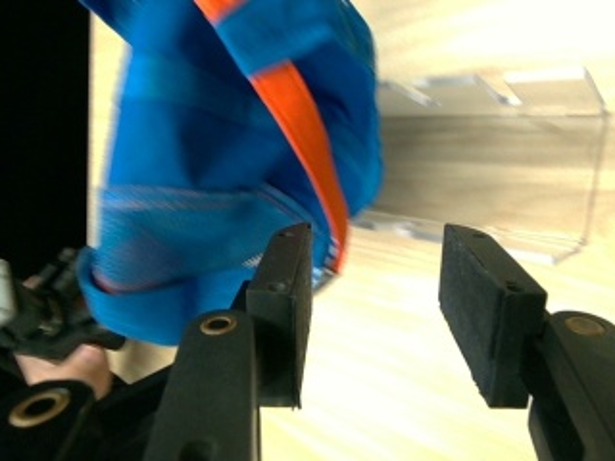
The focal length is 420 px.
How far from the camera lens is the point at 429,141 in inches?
9.57

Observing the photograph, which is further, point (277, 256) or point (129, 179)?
point (129, 179)

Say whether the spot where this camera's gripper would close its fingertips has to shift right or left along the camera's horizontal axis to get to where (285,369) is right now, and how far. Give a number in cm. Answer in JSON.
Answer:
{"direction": "left", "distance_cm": 2.2}

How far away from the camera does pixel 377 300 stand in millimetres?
280

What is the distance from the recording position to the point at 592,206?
0.19 meters

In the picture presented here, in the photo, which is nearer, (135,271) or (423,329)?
(135,271)

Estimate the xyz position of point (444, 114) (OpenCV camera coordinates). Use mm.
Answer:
(79, -67, 235)

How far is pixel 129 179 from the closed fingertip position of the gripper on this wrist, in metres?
0.09

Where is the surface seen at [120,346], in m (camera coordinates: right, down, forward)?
(-0.173, 0.108, 0.402)

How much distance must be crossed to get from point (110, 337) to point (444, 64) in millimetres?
357

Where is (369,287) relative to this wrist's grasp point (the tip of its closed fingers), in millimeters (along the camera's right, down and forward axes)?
(25, 32, 173)

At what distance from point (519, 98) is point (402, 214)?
0.306ft

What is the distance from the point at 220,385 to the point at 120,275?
0.401 ft

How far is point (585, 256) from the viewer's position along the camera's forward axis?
0.19 m

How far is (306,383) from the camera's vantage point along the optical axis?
329mm

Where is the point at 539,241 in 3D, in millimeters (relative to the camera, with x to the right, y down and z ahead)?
(120, 5, 206)

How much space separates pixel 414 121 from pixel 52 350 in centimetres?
36.1

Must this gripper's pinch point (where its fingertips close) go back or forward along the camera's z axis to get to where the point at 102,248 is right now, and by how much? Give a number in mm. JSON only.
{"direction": "forward", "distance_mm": 49}

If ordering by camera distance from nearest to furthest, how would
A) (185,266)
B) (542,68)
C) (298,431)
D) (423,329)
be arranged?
(185,266), (542,68), (423,329), (298,431)

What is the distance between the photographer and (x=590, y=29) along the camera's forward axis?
0.19 meters

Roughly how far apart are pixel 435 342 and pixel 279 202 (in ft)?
0.46

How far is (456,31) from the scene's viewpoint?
0.23 meters

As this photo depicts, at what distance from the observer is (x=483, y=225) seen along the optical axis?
0.22m

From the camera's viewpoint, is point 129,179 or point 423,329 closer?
point 129,179

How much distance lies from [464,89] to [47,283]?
1.357ft

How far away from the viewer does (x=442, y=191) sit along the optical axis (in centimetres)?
23.9

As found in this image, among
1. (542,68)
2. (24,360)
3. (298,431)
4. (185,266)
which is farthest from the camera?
(24,360)
